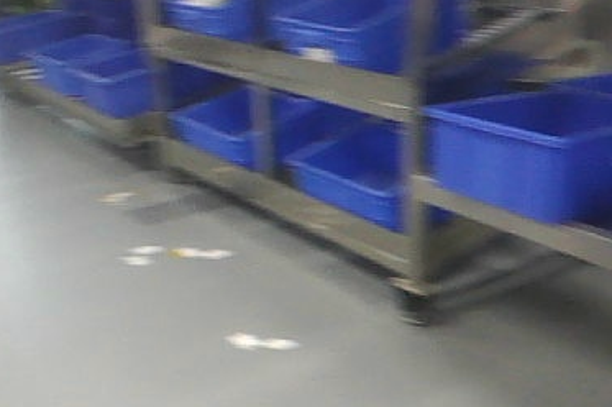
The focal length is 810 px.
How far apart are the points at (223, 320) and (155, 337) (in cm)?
17.7
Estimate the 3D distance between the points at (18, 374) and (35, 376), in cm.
7.8
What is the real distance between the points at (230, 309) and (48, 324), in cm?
46.6
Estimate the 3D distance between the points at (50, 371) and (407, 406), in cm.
81.5
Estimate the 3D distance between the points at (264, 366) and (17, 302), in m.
0.740
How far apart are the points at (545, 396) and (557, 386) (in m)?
0.060
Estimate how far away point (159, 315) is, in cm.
212.0
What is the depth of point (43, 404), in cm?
175.2
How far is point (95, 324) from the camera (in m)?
2.072
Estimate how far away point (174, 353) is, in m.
1.931
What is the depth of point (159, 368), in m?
1.878
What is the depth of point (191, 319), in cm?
208.7
